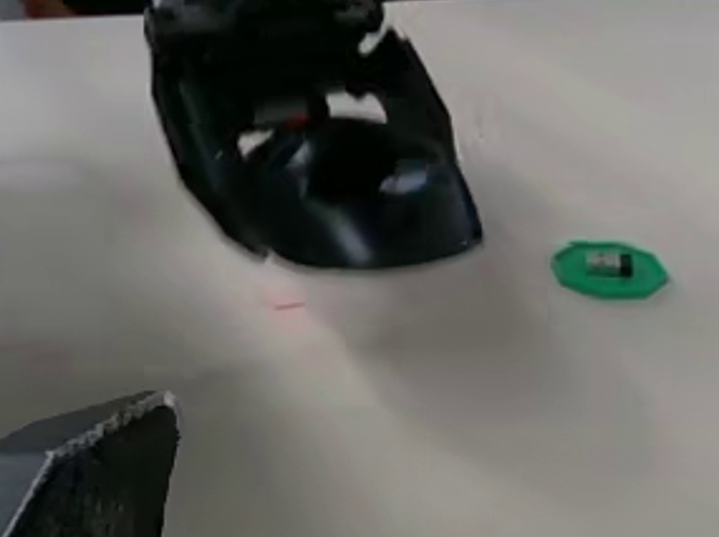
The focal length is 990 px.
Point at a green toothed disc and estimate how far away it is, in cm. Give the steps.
Position in the image: (606, 273)
Edges: (553, 269), (667, 269)
Size in the image = 667 - 553 = 114 px
Actual size ~ 5.0 cm
Distance from the camera = focal length * actual size / size in the image = 990 * 5.0 / 114 = 43.4 cm
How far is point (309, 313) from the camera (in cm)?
38.6
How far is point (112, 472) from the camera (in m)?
0.08
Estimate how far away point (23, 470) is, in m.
0.07
